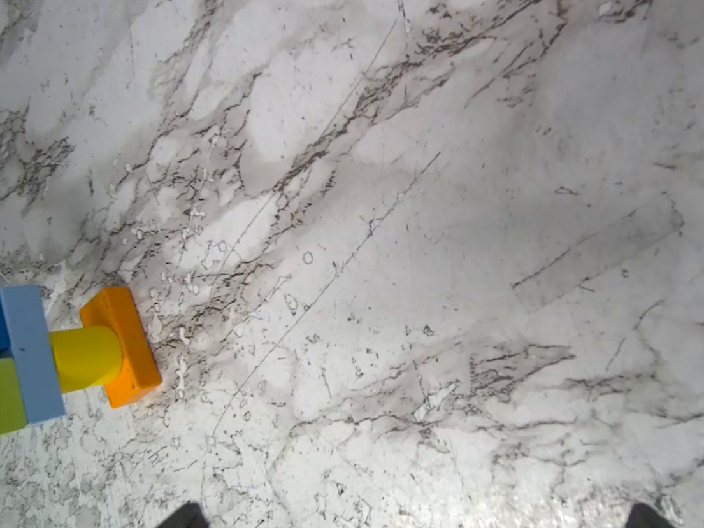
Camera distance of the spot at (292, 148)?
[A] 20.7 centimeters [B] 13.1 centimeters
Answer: [A] 20.7 centimeters
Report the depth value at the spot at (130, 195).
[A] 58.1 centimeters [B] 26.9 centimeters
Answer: [B] 26.9 centimeters
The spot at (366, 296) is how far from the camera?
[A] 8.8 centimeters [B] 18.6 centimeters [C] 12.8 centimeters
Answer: [B] 18.6 centimeters
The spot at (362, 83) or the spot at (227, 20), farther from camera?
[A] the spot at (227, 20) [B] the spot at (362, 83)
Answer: [A] the spot at (227, 20)
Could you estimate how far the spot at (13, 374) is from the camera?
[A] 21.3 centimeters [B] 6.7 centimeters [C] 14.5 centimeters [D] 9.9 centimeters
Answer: [A] 21.3 centimeters
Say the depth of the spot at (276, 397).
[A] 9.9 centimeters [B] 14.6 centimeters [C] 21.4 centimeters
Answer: [C] 21.4 centimeters
